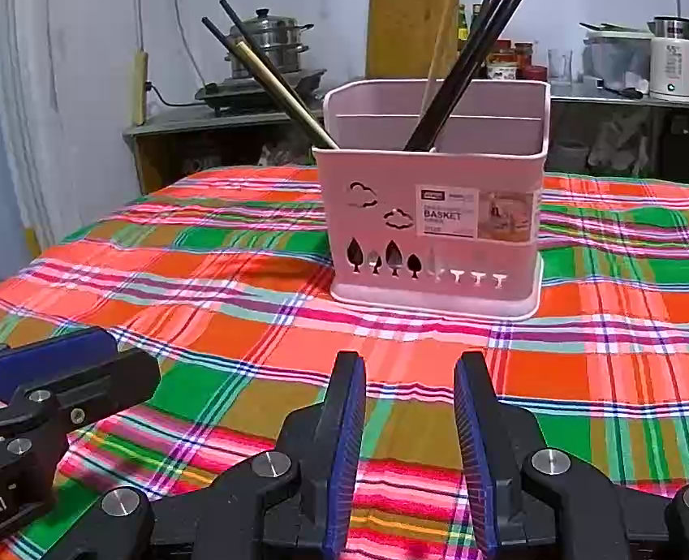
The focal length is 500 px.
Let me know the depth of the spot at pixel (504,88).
roughly 32.8 cm
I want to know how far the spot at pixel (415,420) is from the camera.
roughly 24.0 cm
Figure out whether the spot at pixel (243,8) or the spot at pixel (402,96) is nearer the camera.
the spot at pixel (402,96)
